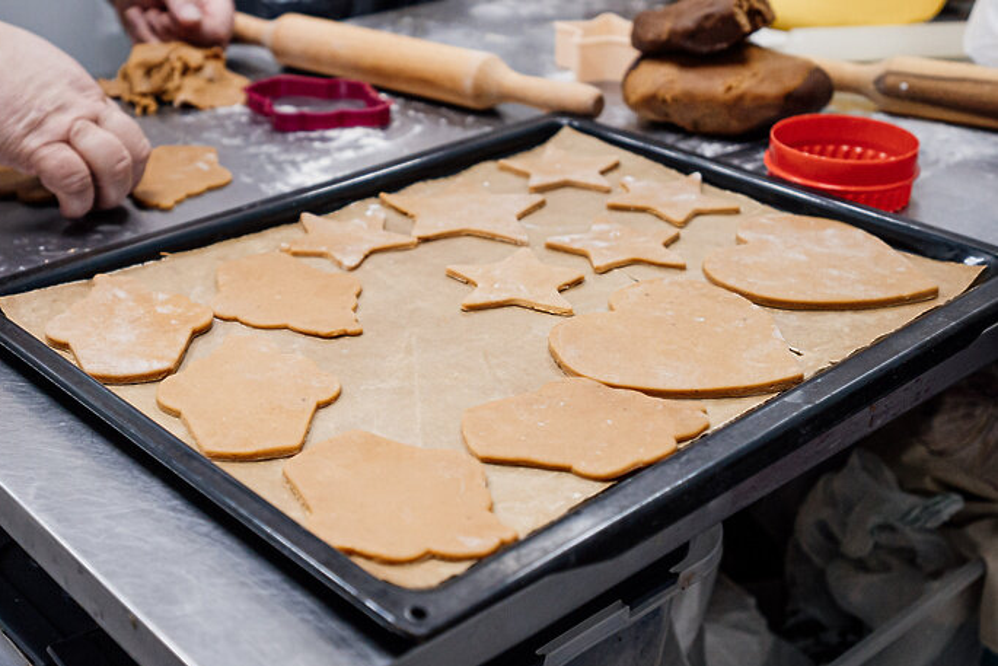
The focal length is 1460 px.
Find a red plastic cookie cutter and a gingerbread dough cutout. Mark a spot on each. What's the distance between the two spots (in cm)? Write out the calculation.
Red plastic cookie cutter: at (319, 91), depth: about 123.8 cm
Gingerbread dough cutout: at (678, 343), depth: about 80.2 cm
Offset across the image: about 30.6 cm
Depth offset = 123.8 - 80.2 = 43.6 cm
Distance = sqrt(offset across the image^2 + depth offset^2) = sqrt(30.6^2 + 43.6^2) = 53.3 cm
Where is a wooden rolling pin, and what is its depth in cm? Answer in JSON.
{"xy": [410, 66], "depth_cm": 119.2}
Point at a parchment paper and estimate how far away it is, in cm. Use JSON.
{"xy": [474, 349], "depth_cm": 81.0}
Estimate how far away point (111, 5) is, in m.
1.33
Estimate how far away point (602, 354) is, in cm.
79.1
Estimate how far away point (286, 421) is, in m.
0.74
